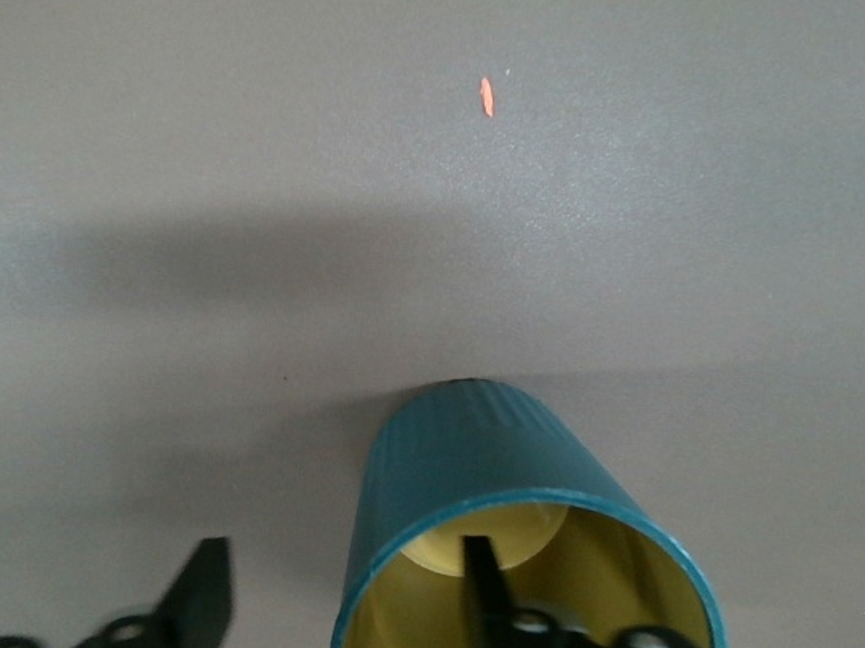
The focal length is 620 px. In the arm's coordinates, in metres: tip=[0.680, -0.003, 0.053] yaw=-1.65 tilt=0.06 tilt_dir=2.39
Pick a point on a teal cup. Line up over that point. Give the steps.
Teal cup: at (488, 447)
Where the gripper would land: (345, 563)
Offset right in the picture ≈ 0.036 m
Offset up in the picture ≈ 0.036 m
Picture right, in the arm's axes = (cos(yaw), sin(yaw)) = (cos(-1.65), sin(-1.65)) = (-0.079, -0.997)
Picture up, in the arm's axes = (-sin(yaw), cos(yaw)) = (0.997, -0.079)
Move = offset right · picture right + offset up · picture up = 0.036 · (-0.079, -0.997) + 0.036 · (0.997, -0.079) = (0.033, -0.039) m
New position = tip + move = (0.680, -0.003) + (0.033, -0.039) = (0.713, -0.042) m
Length of the move = √(0.033² + (-0.039)²) = 0.051 m
Lined up already (within 0.02 m)? 0.051 ≥ 0.02, so no
